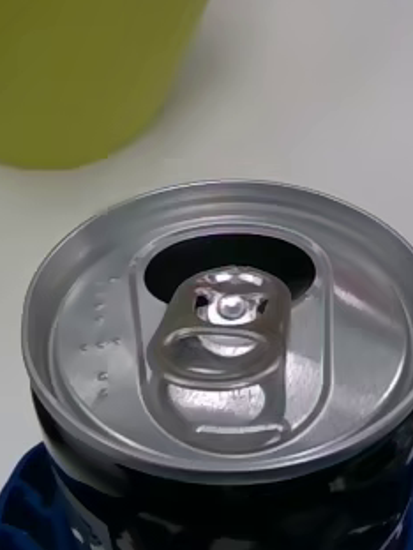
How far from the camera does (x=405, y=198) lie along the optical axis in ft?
1.45

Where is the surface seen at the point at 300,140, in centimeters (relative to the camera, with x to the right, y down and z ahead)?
(6.1, -8.8, 44.2)

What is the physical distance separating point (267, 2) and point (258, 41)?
4.0 cm

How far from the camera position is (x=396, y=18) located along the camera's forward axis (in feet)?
1.67

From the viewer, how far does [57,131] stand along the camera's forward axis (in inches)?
14.28

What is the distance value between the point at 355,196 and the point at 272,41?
0.423ft

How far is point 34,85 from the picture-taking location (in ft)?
1.06

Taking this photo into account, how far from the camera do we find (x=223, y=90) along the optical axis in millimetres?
445

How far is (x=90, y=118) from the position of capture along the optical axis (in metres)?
0.36

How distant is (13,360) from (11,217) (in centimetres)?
8.0

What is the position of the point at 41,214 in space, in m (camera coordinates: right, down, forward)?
(-0.090, -0.034, 0.386)

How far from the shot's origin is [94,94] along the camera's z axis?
338mm

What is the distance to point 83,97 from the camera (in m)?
0.34

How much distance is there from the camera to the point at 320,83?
0.47 meters

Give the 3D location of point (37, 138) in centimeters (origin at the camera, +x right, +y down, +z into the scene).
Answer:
(-8.9, -7.3, 36.6)

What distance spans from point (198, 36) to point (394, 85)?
0.14 meters
